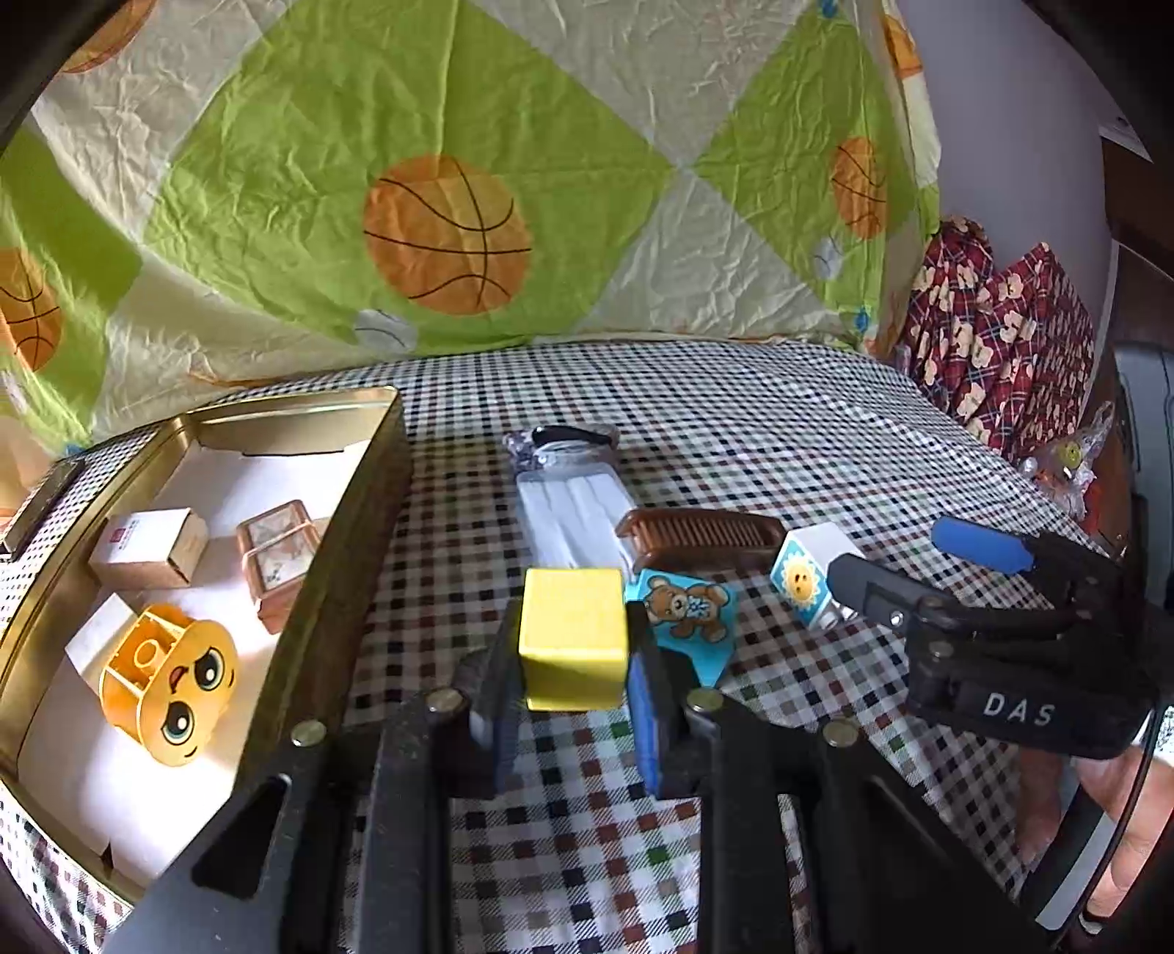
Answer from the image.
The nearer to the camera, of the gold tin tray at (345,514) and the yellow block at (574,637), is the yellow block.
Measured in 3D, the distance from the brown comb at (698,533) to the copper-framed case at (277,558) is 19cm.
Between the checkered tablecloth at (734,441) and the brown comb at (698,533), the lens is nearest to the brown comb.
